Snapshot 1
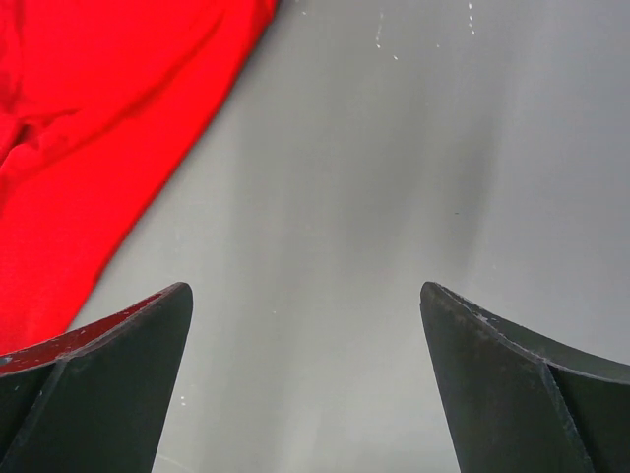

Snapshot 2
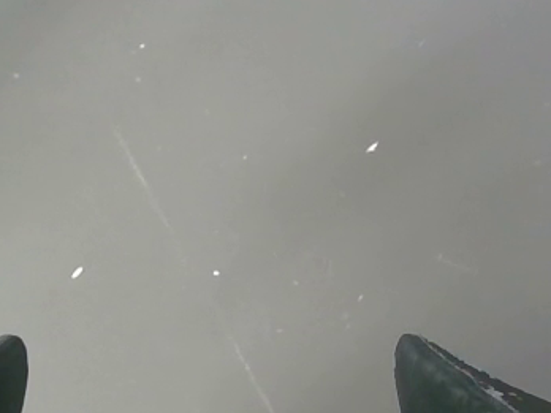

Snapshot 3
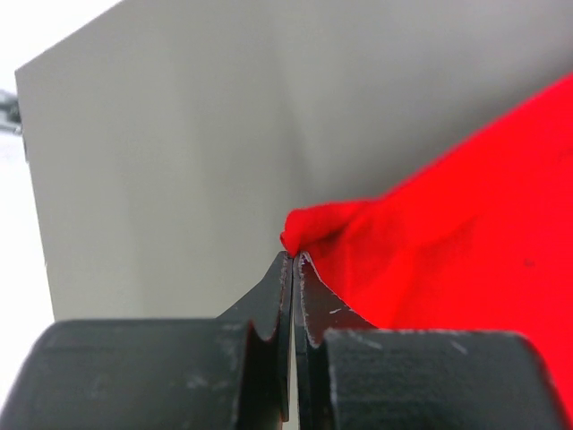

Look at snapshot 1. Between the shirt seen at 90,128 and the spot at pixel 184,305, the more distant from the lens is the shirt seen at 90,128.
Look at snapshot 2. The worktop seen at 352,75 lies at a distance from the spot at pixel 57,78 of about 19 centimeters.
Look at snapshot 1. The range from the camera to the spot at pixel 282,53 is 24 centimeters.
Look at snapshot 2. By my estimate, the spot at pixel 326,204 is 33 centimeters from the camera.
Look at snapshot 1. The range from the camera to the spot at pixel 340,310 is 26 centimeters.
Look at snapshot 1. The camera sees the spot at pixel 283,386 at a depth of 28 centimeters.
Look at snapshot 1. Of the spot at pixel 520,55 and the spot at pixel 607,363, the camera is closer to the spot at pixel 607,363.
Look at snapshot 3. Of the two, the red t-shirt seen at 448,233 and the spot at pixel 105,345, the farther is the red t-shirt seen at 448,233.
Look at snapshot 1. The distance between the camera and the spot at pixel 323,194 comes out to 25 centimeters.
